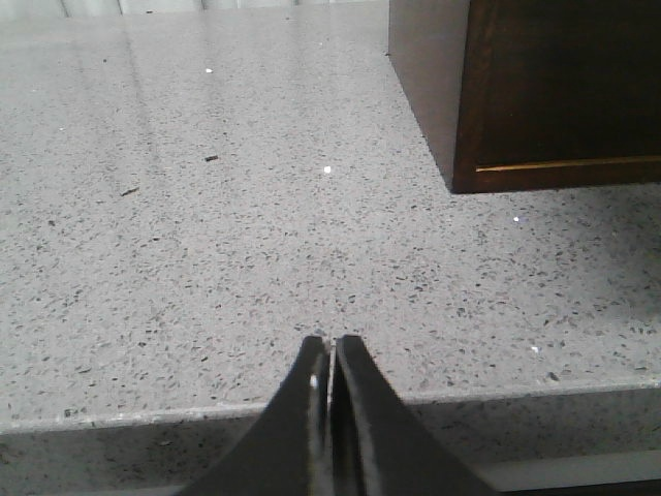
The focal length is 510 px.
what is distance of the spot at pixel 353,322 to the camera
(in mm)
Roughly 194 mm from the viewpoint.
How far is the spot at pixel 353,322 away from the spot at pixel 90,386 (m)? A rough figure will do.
0.09 m or so.
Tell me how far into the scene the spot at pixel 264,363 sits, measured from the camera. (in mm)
I'd say 181 mm.
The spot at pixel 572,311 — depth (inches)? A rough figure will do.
Estimated at 8 in.
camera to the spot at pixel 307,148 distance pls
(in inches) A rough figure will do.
13 in or so.
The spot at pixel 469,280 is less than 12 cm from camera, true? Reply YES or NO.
NO
